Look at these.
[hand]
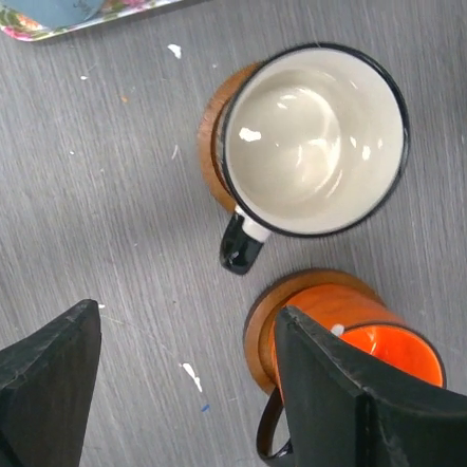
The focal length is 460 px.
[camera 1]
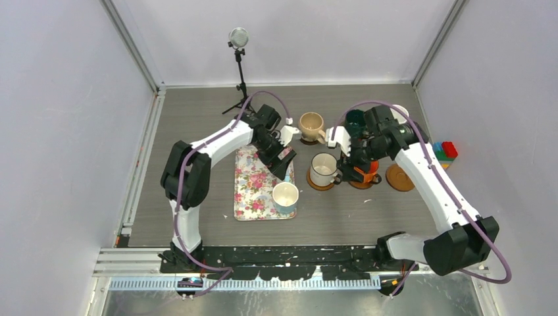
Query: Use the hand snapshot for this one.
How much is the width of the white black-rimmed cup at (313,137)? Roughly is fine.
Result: 4 inches
